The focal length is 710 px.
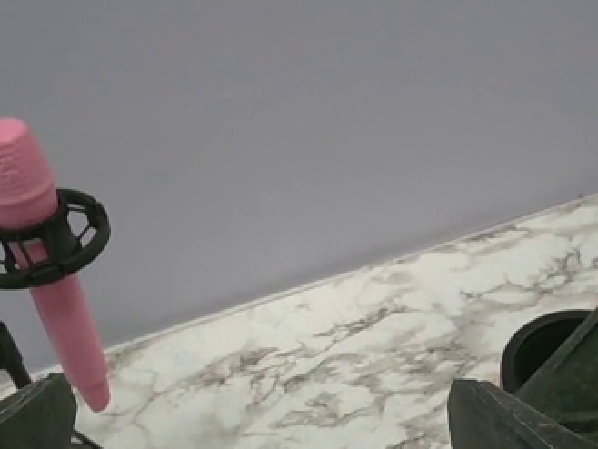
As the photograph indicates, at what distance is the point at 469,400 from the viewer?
134 millimetres

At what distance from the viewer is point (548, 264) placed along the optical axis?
0.78 metres

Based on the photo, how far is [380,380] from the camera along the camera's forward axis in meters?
0.67

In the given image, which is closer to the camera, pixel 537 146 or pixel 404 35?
pixel 404 35

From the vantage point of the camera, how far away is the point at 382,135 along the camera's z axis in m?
0.74

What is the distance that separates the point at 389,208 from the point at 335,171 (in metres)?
0.09

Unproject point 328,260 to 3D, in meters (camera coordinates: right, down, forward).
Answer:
(0.032, 0.042, 0.794)

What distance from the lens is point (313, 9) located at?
2.111ft

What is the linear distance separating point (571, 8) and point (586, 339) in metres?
0.61

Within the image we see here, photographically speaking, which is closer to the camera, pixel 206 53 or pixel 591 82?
pixel 206 53

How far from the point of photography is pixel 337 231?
777mm

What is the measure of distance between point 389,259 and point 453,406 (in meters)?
0.67

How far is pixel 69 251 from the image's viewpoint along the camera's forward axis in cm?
45.7

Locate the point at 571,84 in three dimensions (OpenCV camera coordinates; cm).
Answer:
(29.3, -14.9, 78.7)

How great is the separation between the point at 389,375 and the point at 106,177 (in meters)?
0.32

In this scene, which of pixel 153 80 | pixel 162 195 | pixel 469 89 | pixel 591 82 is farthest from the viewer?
pixel 591 82

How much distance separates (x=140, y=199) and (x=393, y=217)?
27.9 cm

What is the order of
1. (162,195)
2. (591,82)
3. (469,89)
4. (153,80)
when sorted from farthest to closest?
(591,82)
(469,89)
(162,195)
(153,80)

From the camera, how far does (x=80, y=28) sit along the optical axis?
583 mm

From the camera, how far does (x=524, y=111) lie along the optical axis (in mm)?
783

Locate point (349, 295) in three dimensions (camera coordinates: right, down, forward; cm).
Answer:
(5.5, 7.8, 77.2)

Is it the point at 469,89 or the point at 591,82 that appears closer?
the point at 469,89

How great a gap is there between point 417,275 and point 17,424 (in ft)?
2.27
